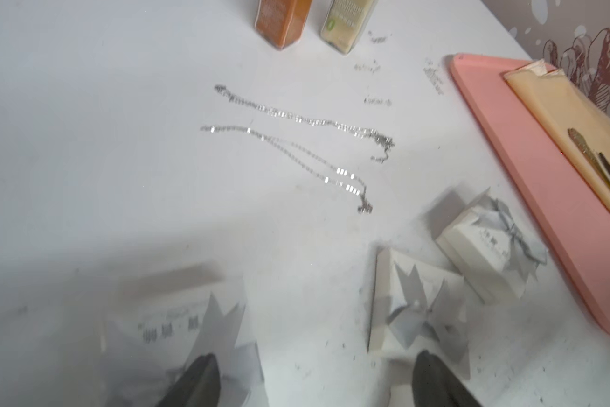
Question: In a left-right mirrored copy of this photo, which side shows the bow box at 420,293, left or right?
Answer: left

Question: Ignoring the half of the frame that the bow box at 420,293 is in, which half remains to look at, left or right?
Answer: left

